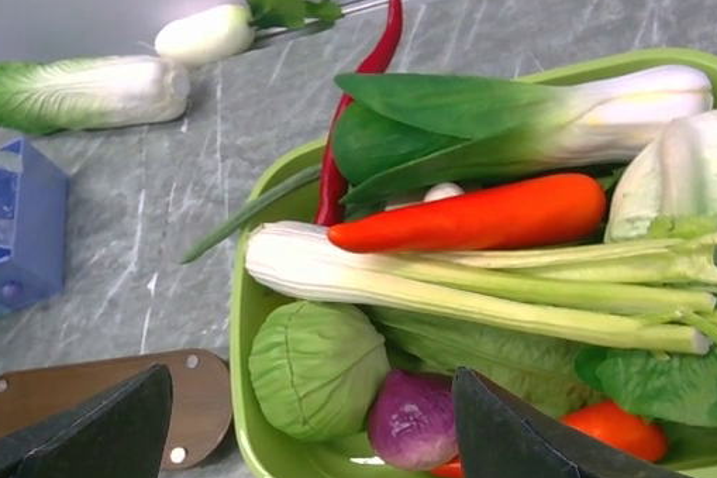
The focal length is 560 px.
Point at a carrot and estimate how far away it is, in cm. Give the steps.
Position in the image: (554, 207)
Edge pixels: (348, 250), (606, 199)
Span in the image = sqrt((606 - 348)^2 + (250 - 199)^2) = 263 px
Physical span ≈ 16.5 cm
Depth = focal length * physical span / span in the image = 560 * 16.5 / 263 = 35.1 cm
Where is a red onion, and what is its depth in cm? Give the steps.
Position in the image: (410, 419)
Edge pixels: (412, 374), (412, 470)
Span in the image = 470 - 374 = 96 px
Physical span ≈ 5.9 cm
Depth = focal length * physical span / span in the image = 560 * 5.9 / 96 = 34.4 cm
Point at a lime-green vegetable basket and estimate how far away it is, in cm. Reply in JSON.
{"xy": [335, 475], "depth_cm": 39.4}
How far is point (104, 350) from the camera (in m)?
0.55
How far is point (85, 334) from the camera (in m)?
0.57
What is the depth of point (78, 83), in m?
0.62
